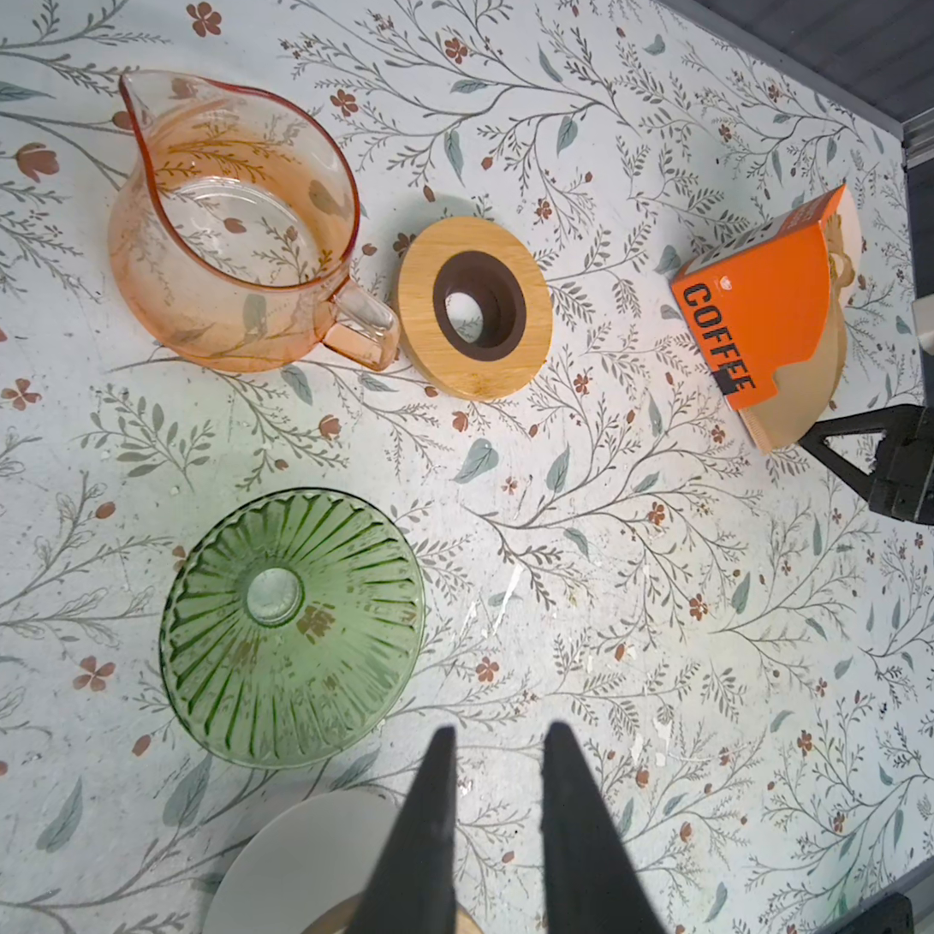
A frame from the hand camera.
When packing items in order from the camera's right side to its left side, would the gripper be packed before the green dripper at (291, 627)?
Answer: Yes.
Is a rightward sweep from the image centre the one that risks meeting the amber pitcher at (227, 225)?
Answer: No.
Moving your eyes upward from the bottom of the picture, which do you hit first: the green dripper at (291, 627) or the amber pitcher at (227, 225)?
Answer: The green dripper.
